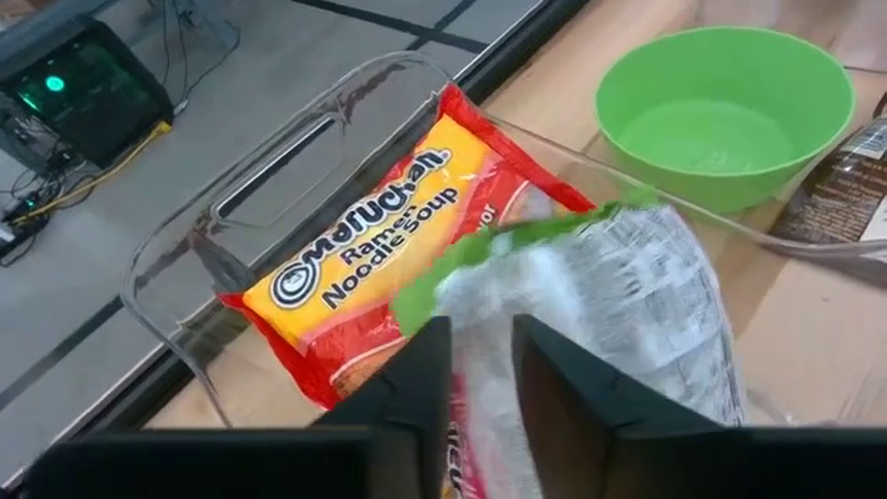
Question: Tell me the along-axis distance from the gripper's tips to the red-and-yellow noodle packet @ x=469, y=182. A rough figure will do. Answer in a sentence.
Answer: The forward distance from the fingertips along the approach axis to the red-and-yellow noodle packet @ x=469, y=182 is 9 centimeters.

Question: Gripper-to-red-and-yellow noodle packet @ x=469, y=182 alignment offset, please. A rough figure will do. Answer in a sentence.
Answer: Lining up the fingers on the red-and-yellow noodle packet @ x=469, y=182 means moving them 0 centimeters left and 2 centimeters up.

